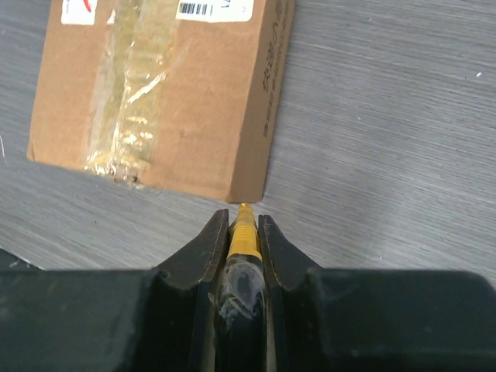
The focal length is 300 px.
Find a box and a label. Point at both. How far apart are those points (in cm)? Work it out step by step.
Box: pixel (157, 93), depth ≈ 17.6 cm
Label: pixel (202, 12), depth ≈ 17.5 cm
Offset in the image plane ≈ 5.4 cm
Depth offset = 17.6 − 17.5 = 0.1 cm
Straight-line distance = √(offset in the image plane² + depth offset²) = √(5.4² + 0.1²) = 5.4 cm
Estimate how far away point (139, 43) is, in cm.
18.3
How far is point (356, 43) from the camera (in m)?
0.247
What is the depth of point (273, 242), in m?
0.102
